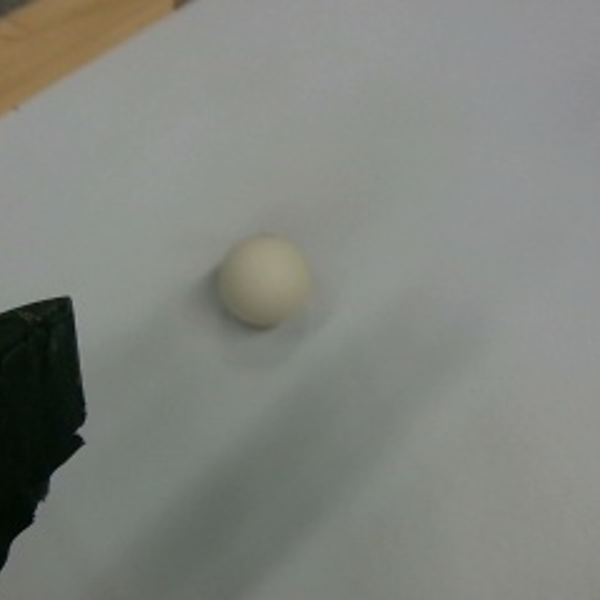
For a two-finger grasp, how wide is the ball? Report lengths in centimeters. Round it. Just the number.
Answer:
4
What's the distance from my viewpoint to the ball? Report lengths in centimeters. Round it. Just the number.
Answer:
22
